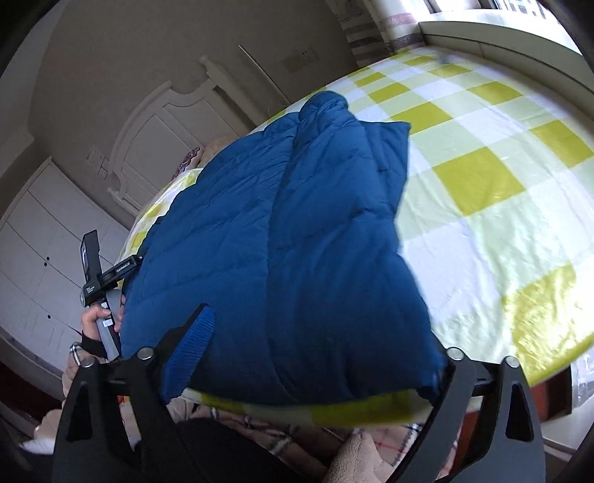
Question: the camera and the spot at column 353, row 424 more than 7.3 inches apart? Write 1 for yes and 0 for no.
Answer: 0

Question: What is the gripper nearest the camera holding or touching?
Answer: A blue quilted item

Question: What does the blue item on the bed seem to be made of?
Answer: Padded, quilted fabric

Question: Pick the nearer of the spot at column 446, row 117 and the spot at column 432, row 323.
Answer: The spot at column 432, row 323

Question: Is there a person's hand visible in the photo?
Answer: Yes, a hand is visible on the left side.

